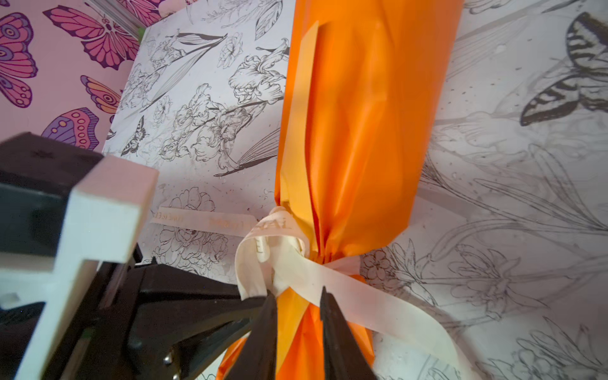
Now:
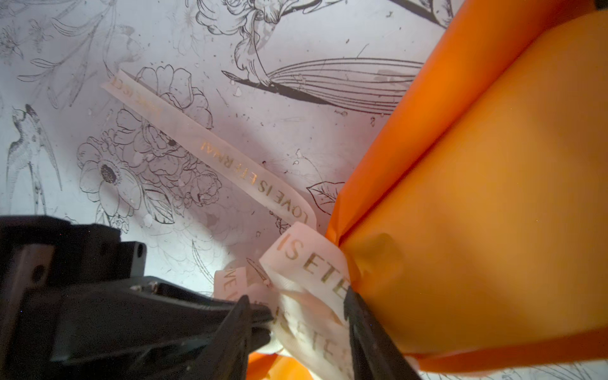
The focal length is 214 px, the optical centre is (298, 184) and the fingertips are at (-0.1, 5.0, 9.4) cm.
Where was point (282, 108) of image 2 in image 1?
[249, 174]
